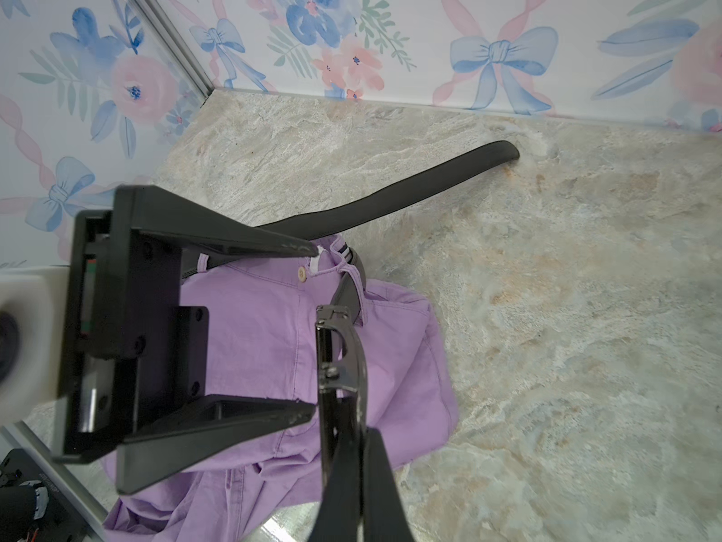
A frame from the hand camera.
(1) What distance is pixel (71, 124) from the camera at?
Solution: 59.1 cm
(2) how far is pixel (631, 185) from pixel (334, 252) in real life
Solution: 40.0 cm
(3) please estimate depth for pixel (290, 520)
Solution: 33.7 cm
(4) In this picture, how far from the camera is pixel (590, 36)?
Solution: 38.3 cm
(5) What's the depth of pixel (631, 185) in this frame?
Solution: 39.0 cm
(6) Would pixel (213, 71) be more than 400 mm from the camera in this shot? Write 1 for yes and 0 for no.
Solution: 1
